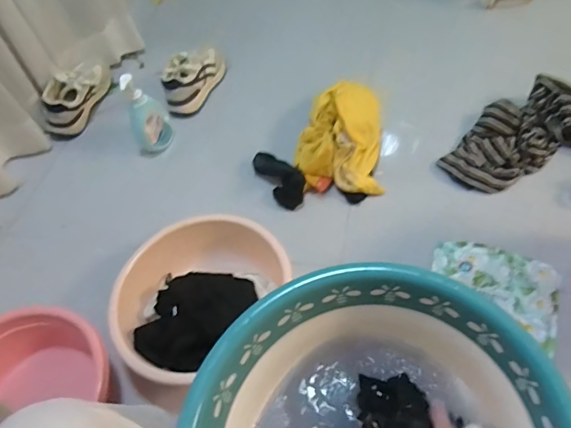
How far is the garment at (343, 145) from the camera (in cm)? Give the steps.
Edges: (343, 80), (343, 192)
True size across the view ≈ 27.6 cm
Size in pixels = 192 − 80 = 112 px
Focal length ≈ 450 px
Distance = focal length × true size / size in pixels = 450 × 27.6 / 112 = 110.9 cm
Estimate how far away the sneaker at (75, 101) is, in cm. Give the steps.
Edges: (98, 64), (52, 136)
True size across the view ≈ 23.4 cm
Size in pixels = √((98 − 52)² + (136 − 64)²) = 85 px
Distance = focal length × true size / size in pixels = 450 × 23.4 / 85 = 123.9 cm
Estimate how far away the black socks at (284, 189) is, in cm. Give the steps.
Edges: (258, 152), (297, 207)
True size across the view ≈ 16.2 cm
Size in pixels = √((297 − 258)² + (207 − 152)²) = 67 px
Distance = focal length × true size / size in pixels = 450 × 16.2 / 67 = 108.8 cm
